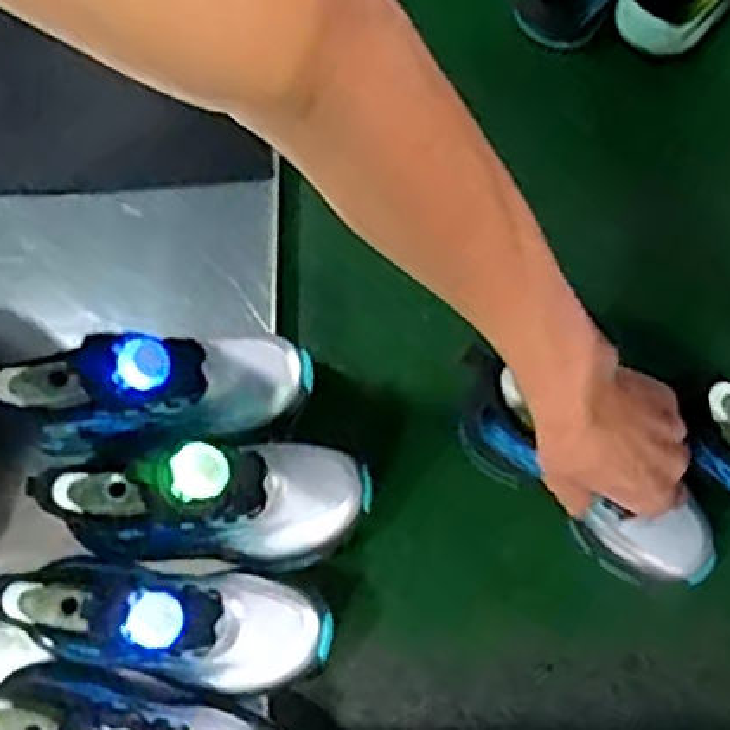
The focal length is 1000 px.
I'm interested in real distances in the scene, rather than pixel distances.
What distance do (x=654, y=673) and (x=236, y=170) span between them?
46.2cm

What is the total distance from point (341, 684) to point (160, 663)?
0.431 feet

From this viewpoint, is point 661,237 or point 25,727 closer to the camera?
point 25,727

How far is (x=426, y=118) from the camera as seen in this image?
41.6 centimetres

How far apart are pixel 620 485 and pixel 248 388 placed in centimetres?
25.8

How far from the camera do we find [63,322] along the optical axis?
2.393 feet

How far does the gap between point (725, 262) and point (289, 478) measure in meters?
0.382

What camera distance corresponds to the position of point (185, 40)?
1.076 feet

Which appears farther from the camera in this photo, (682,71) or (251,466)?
(682,71)

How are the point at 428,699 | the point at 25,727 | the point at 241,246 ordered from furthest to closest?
the point at 241,246 → the point at 428,699 → the point at 25,727

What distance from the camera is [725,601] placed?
0.670 meters

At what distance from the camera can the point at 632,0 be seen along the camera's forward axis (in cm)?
74.9

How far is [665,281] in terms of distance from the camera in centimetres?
79.2

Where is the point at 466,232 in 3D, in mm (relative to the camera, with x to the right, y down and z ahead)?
(46, -59, 449)

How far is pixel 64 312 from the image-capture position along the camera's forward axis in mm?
731

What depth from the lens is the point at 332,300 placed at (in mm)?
744

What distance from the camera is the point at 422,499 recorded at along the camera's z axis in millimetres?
717

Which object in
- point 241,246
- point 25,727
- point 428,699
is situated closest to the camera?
point 25,727

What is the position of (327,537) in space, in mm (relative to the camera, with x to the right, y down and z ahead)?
(-23, 111, 647)

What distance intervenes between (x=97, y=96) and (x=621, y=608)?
51.7 cm

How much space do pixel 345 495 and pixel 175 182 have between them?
0.269 meters

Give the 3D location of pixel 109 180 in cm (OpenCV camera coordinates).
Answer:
(-18.3, -13.2, 75.1)

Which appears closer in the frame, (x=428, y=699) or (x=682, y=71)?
(x=428, y=699)
